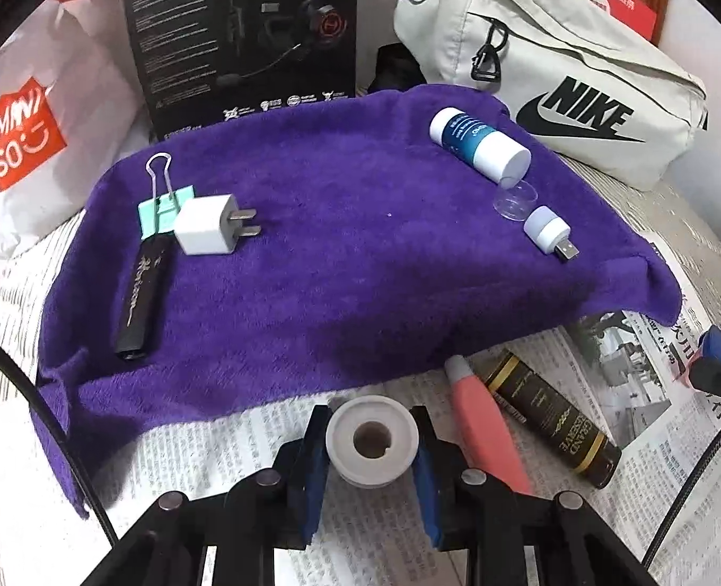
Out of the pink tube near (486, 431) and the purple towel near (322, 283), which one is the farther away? The purple towel sits farther back.
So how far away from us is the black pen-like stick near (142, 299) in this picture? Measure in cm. 14.1 cm or so.
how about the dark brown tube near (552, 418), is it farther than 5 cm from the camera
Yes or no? yes
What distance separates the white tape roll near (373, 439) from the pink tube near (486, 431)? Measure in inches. The distance is about 1.7 in.
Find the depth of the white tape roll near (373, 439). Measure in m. Maybe 0.102 m.
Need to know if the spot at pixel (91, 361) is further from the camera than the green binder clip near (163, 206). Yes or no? no
